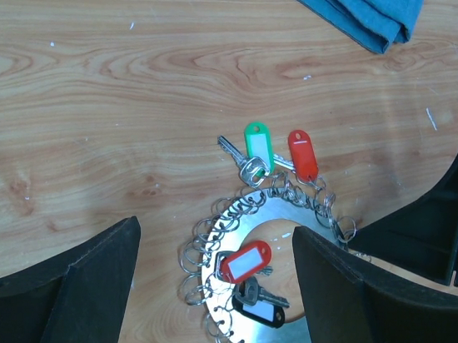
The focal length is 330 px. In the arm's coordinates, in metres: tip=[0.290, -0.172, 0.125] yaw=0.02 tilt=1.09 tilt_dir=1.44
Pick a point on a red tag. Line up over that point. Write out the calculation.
Red tag: pixel (300, 145)
Where the gripper would land: (175, 239)
Offset right in the image ~ 0.109 m
Offset up in the image ~ 0.088 m
Image right, in the arm's axes = (cos(yaw), sin(yaw)) = (cos(0.02), sin(0.02)) = (1.000, 0.020)
Image up, in the arm's axes = (-sin(yaw), cos(yaw)) = (-0.020, 1.000)
Move = offset right * image right + offset up * image up = 0.109 * (1.000, 0.020) + 0.088 * (-0.020, 1.000) = (0.107, 0.090) m
New position = tip + move = (0.290, -0.172) + (0.107, 0.090) = (0.397, -0.082) m
Distance to move = sqrt(0.107**2 + 0.090**2) = 0.140 m
Lined up before moving (within 0.02 m)? 0.140 >= 0.02, so no
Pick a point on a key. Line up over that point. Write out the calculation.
Key: pixel (250, 167)
Where the gripper would land: (175, 239)
Offset right in the image ~ 0.060 m
Offset up in the image ~ 0.062 m
Image right, in the arm's axes = (cos(yaw), sin(yaw)) = (cos(0.02), sin(0.02)) = (1.000, 0.020)
Image up, in the arm's axes = (-sin(yaw), cos(yaw)) = (-0.020, 1.000)
Move = offset right * image right + offset up * image up = 0.060 * (1.000, 0.020) + 0.062 * (-0.020, 1.000) = (0.059, 0.063) m
New position = tip + move = (0.290, -0.172) + (0.059, 0.063) = (0.349, -0.109) m
Distance to move = sqrt(0.059**2 + 0.063**2) = 0.086 m
Lined up before moving (within 0.02 m)? 0.086 >= 0.02, so no
